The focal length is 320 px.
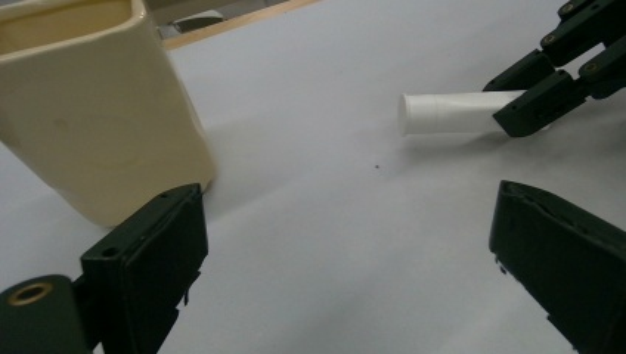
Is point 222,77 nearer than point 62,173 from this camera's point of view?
No

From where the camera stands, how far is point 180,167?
186mm

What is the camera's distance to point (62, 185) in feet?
0.536

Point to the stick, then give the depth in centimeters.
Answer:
(455, 112), 19.0 centimeters

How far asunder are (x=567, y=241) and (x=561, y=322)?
0.019 m

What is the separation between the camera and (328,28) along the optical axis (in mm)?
371

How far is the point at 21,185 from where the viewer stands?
0.786 ft

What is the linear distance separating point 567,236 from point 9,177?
34.1 centimetres

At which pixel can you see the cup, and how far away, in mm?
[96, 103], 142 mm

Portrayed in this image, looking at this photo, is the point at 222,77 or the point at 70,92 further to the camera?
the point at 222,77

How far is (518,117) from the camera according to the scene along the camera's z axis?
18.1cm

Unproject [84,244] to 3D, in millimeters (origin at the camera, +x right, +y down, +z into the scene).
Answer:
(-141, 41, 196)

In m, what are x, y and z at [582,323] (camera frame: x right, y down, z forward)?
(0.054, 0.029, 0.064)

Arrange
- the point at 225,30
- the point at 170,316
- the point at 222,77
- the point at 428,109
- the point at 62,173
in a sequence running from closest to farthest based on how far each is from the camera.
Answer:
the point at 170,316 < the point at 62,173 < the point at 428,109 < the point at 222,77 < the point at 225,30

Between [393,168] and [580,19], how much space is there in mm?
135

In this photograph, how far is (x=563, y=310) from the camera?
0.223 ft

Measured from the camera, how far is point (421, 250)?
171mm

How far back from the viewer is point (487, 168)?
0.204m

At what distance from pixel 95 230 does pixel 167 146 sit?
0.275ft
